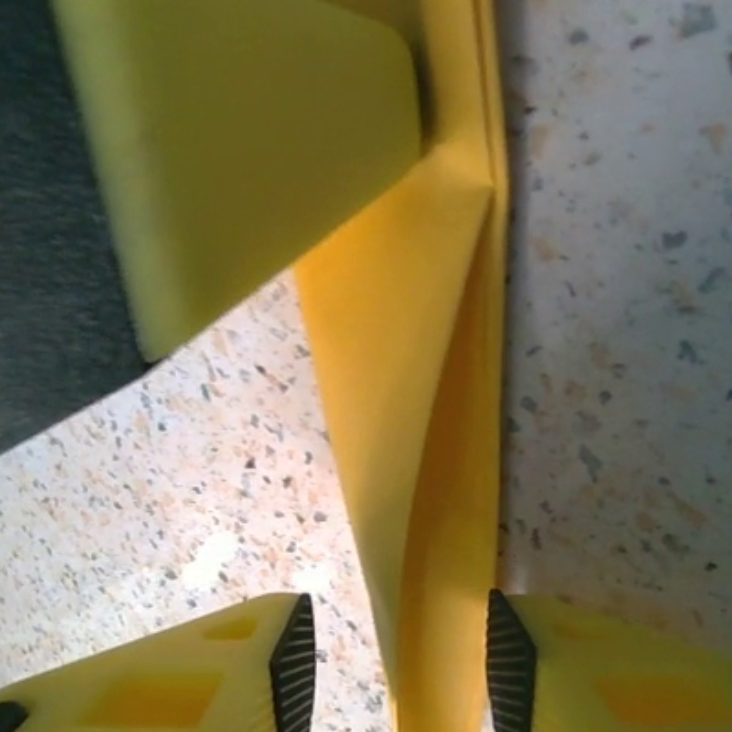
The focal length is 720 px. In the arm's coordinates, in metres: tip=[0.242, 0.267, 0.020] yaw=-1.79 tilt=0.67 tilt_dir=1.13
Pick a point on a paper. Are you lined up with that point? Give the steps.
Paper: at (425, 465)
Going straight down, the gripper lands at: (445, 589)
Offset right in the image ≈ -0.004 m
Offset up in the image ≈ 0.019 m
Image right, in the arm's axes = (cos(yaw), sin(yaw)) = (cos(-1.79), sin(-1.79)) = (-0.217, -0.976)
Image up, in the arm's axes = (-sin(yaw), cos(yaw)) = (0.976, -0.217)
Move = offset right × image right + offset up × image up = -0.004 × (-0.217, -0.976) + 0.019 × (0.976, -0.217) = (0.019, 0.000) m
Goal = tip + move = (0.242, 0.267) + (0.019, 0.000) = (0.261, 0.267) m
Distance to move = √(0.019² + 0.000²) = 0.019 m
Lined up (within 0.02 m)? 0.019 < 0.02, so yes
